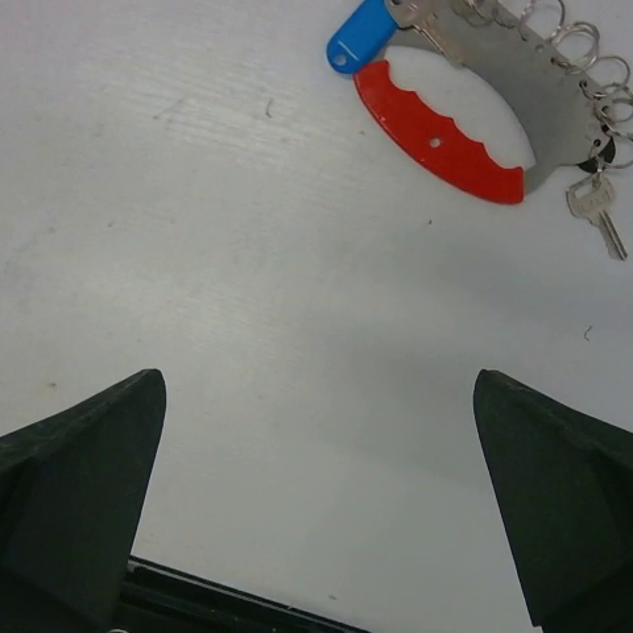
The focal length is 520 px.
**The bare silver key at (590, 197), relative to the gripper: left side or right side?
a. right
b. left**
a

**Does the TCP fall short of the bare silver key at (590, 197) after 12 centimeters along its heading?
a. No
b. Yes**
b

